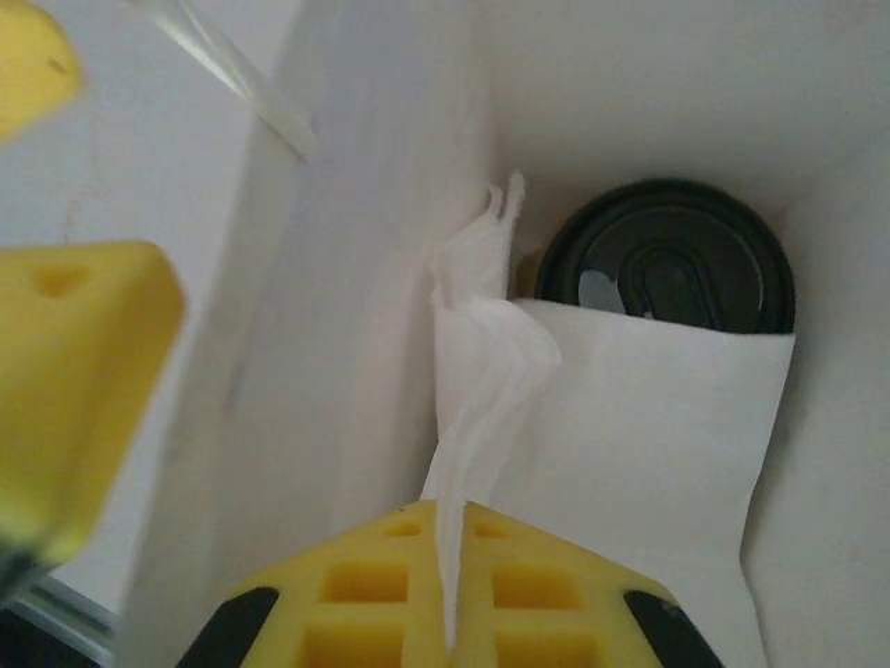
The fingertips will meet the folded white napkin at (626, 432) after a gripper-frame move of 5.7 centimeters to the right, 3.5 centimeters down and 7.5 centimeters forward.
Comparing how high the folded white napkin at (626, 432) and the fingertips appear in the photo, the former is higher.
